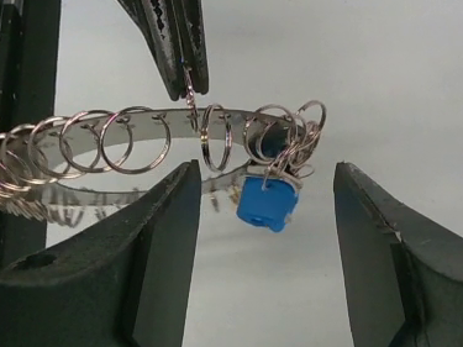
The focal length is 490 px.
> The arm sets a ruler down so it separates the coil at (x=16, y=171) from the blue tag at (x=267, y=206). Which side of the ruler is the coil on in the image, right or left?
Left.
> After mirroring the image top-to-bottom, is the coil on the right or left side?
Left.
